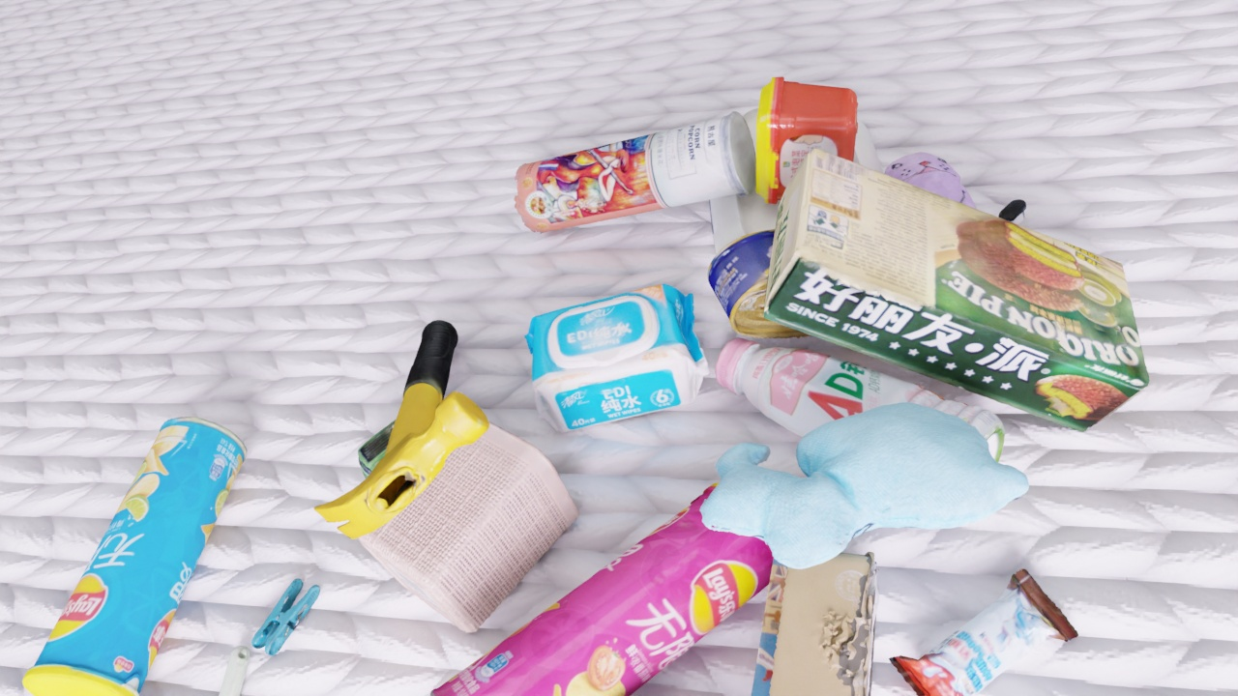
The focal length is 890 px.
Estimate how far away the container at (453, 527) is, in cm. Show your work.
Edges: (410, 591), (545, 456)
True size across the view ~ 12.9 cm
Apparent size = sqrt((545 - 410)**2 + (591 - 456)**2) = 191 px
Distance from the camera = focal length * true size / apparent size = 890 * 12.9 / 191 = 60.1 cm
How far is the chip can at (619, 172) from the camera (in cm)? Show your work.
Edges: (514, 197), (755, 152)
True size across the view ~ 22.2 cm
Apparent size = sqrt((755 - 514)**2 + (197 - 152)**2) = 245 px
Distance from the camera = focal length * true size / apparent size = 890 * 22.2 / 245 = 80.6 cm
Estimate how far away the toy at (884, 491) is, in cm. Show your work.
Edges: (705, 524), (988, 447)
True size across the view ~ 16.6 cm
Apparent size = sqrt((988 - 705)**2 + (524 - 447)**2) = 293 px
Distance from the camera = focal length * true size / apparent size = 890 * 16.6 / 293 = 50.4 cm
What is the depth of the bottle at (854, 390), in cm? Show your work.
Edges: (716, 368), (1002, 450)
True size across the view ~ 20.4 cm
Apparent size = sqrt((1002 - 716)**2 + (450 - 368)**2) = 298 px
Distance from the camera = focal length * true size / apparent size = 890 * 20.4 / 298 = 60.9 cm
